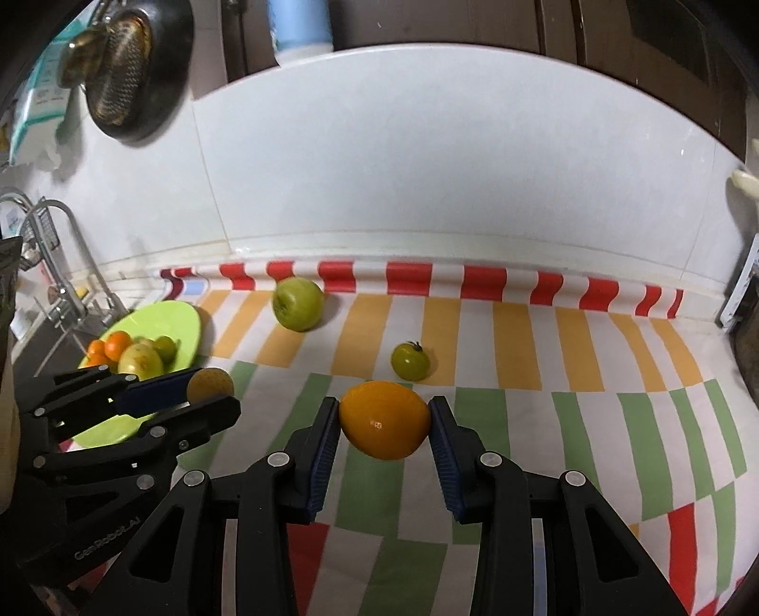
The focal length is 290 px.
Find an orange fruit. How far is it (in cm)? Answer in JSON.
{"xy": [383, 418], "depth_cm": 10.1}
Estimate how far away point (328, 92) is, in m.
0.19
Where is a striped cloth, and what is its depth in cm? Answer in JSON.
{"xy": [610, 396], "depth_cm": 18.3}
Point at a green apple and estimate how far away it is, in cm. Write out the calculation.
Position in the image: (299, 300)
Endpoints: (291, 330), (304, 278)
Span in pixels = √((304 - 291)² + (330 - 278)²) = 54 px
Physical span ≈ 4.8 cm
Depth = focal length · physical span / span in pixels = 290 · 4.8 / 54 = 25.8 cm
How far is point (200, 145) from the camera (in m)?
0.23
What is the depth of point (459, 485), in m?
0.07
